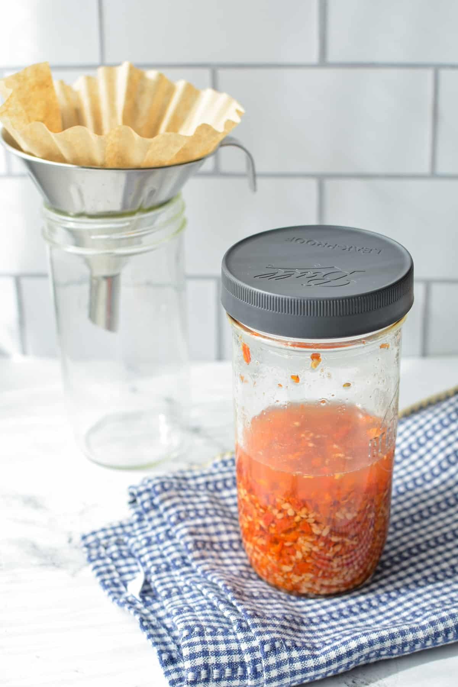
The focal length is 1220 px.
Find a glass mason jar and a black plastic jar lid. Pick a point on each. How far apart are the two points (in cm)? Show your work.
Glass mason jar: at (316, 399), depth ≈ 62.7 cm
Black plastic jar lid: at (317, 281), depth ≈ 58.0 cm
Gap in the image plane ≈ 5.8 cm
Depth gap = 62.7 − 58.0 = 4.7 cm
Straight-line distance = √(gap in the image plane² + depth gap²) = √(5.8² + 4.7²) = 7.5 cm
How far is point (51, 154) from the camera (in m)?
0.659
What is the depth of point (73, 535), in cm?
69.7
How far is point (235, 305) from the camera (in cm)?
58.3
